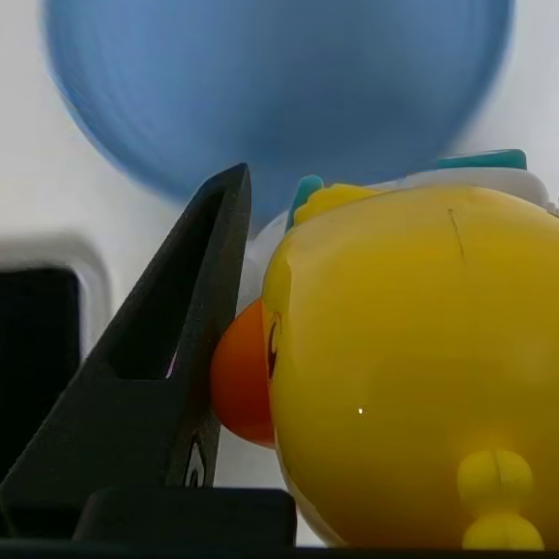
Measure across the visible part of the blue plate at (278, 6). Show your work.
Real span ≈ 19.7 cm
Opposite edges: (47, 42), (506, 42)
Span in the image = 506 - 47 = 459 px
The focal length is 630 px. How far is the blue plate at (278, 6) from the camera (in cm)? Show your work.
Depth = focal length × real span / span in the image = 630 × 19.7 / 459 = 27.0 cm
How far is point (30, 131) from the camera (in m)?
0.289
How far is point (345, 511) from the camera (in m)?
0.070
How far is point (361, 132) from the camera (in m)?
0.280
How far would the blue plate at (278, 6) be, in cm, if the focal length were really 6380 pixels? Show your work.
Depth = focal length × real span / span in the image = 6380 × 19.7 / 459 = 273.8 cm
